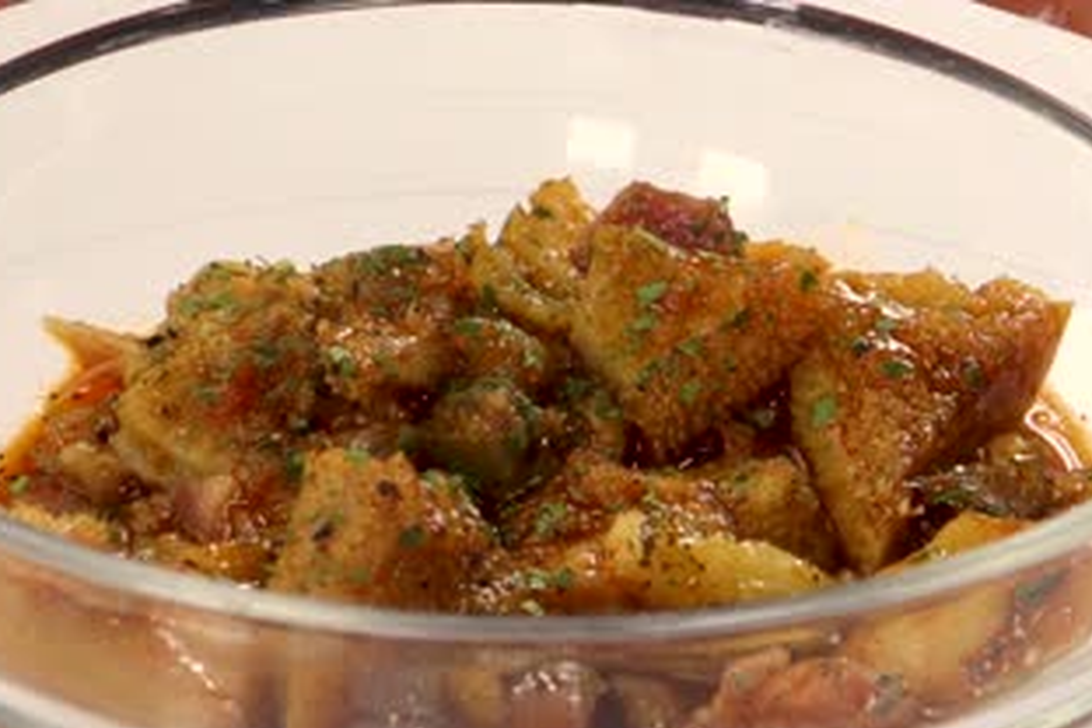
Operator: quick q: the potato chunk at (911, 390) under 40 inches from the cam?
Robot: yep
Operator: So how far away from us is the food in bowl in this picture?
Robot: 18.5 inches
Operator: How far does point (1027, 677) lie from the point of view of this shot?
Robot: 16.8 inches
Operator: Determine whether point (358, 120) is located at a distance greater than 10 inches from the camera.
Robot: yep
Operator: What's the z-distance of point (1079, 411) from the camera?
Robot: 20.9 inches
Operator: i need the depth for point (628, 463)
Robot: 18.9 inches
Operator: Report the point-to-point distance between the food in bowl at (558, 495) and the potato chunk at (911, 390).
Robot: 1.7 inches
